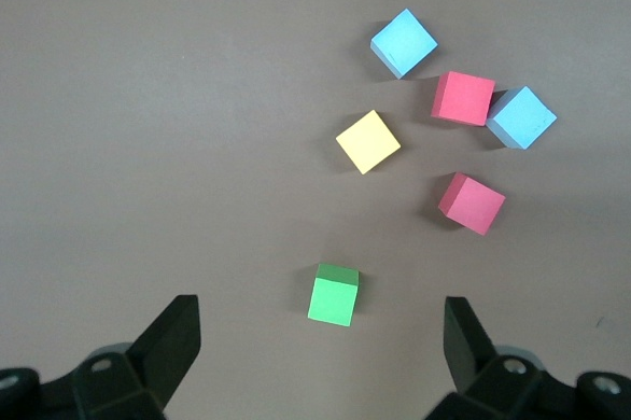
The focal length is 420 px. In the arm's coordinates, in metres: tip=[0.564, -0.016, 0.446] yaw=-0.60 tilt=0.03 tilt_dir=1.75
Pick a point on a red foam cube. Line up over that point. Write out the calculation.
Red foam cube: pixel (470, 204)
Where the gripper would land: (347, 187)
Gap right in the picture ≈ 0.164 m
Gap up in the picture ≈ -0.018 m
Picture right, in the arm's axes = (cos(yaw), sin(yaw)) = (cos(-0.60), sin(-0.60)) = (0.825, -0.565)
Picture up, in the arm's axes = (-sin(yaw), cos(yaw)) = (0.565, 0.825)
Move = gap right · picture right + gap up · picture up = 0.164 · (0.825, -0.565) + (-0.018) · (0.565, 0.825) = (0.125, -0.108) m
Goal = tip + move = (0.564, -0.016) + (0.125, -0.108) = (0.689, -0.124) m
Distance to move = √(0.125² + (-0.108)²) = 0.165 m
Lined up to begin with (within 0.02 m)? 0.165 ≥ 0.02, so no
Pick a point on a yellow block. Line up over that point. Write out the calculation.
Yellow block: pixel (367, 142)
Where the gripper would land: (347, 187)
Gap right in the picture ≈ 0.029 m
Gap up in the picture ≈ 0.066 m
Picture right, in the arm's axes = (cos(yaw), sin(yaw)) = (cos(-0.60), sin(-0.60)) = (0.825, -0.565)
Picture up, in the arm's axes = (-sin(yaw), cos(yaw)) = (0.565, 0.825)
Move = gap right · picture right + gap up · picture up = 0.029 · (0.825, -0.565) + 0.066 · (0.565, 0.825) = (0.061, 0.038) m
Goal = tip + move = (0.564, -0.016) + (0.061, 0.038) = (0.625, 0.022) m
Distance to move = √(0.061² + 0.038²) = 0.072 m
Lined up to begin with (within 0.02 m)? 0.072 ≥ 0.02, so no
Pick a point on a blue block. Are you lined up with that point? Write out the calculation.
Blue block: pixel (403, 43)
Where the gripper would land: (347, 187)
Gap right in the picture ≈ 0.076 m
Gap up in the picture ≈ 0.191 m
Picture right, in the arm's axes = (cos(yaw), sin(yaw)) = (cos(-0.60), sin(-0.60)) = (0.825, -0.565)
Picture up, in the arm's axes = (-sin(yaw), cos(yaw)) = (0.565, 0.825)
Move = gap right · picture right + gap up · picture up = 0.076 · (0.825, -0.565) + 0.191 · (0.565, 0.825) = (0.171, 0.115) m
Goal = tip + move = (0.564, -0.016) + (0.171, 0.115) = (0.735, 0.099) m
Distance to move = √(0.171² + 0.115²) = 0.206 m
Lined up (within 0.02 m)? 0.206 ≥ 0.02, so no
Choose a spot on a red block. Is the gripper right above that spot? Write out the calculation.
Red block: pixel (463, 96)
Where the gripper would land: (347, 187)
Gap right in the picture ≈ 0.154 m
Gap up in the picture ≈ 0.124 m
Picture right, in the arm's axes = (cos(yaw), sin(yaw)) = (cos(-0.60), sin(-0.60)) = (0.825, -0.565)
Picture up, in the arm's axes = (-sin(yaw), cos(yaw)) = (0.565, 0.825)
Move = gap right · picture right + gap up · picture up = 0.154 · (0.825, -0.565) + 0.124 · (0.565, 0.825) = (0.197, 0.015) m
Goal = tip + move = (0.564, -0.016) + (0.197, 0.015) = (0.761, -0.001) m
Distance to move = √(0.197² + 0.015²) = 0.198 m
Lined up (within 0.02 m)? 0.198 ≥ 0.02, so no
